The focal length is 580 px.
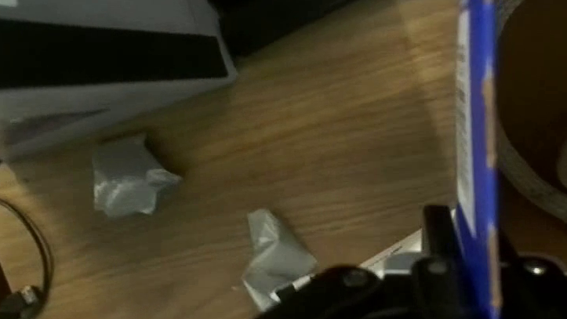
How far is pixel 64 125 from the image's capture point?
1.102 ft

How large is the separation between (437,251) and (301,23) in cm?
24.0

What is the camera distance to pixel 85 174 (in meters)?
0.450

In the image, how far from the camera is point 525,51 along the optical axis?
29.8 centimetres

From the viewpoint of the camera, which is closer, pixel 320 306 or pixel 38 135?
pixel 320 306

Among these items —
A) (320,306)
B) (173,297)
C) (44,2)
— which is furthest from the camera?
(173,297)

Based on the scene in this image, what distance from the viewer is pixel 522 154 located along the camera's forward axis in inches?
12.16

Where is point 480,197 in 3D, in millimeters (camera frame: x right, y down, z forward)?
(41, 8, 116)

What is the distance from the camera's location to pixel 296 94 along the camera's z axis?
370 mm

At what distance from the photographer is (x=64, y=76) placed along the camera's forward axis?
0.805 ft

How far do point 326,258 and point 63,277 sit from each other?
0.223 metres

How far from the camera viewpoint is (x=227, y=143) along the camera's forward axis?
397mm

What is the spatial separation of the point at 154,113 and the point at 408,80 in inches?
7.16

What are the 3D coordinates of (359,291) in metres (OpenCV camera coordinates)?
(0.016, 0.027, 0.117)

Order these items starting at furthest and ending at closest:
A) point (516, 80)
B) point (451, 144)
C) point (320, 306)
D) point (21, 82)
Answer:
1. point (451, 144)
2. point (516, 80)
3. point (21, 82)
4. point (320, 306)

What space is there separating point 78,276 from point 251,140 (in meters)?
0.192

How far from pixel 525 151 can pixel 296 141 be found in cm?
14.4

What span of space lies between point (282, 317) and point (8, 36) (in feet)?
0.565

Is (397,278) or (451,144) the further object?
(451,144)

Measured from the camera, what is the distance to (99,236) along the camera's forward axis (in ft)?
1.497

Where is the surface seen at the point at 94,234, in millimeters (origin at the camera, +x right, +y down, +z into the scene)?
(-142, 58, 458)

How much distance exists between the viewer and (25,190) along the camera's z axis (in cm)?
47.6

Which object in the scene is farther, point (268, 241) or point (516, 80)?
point (268, 241)
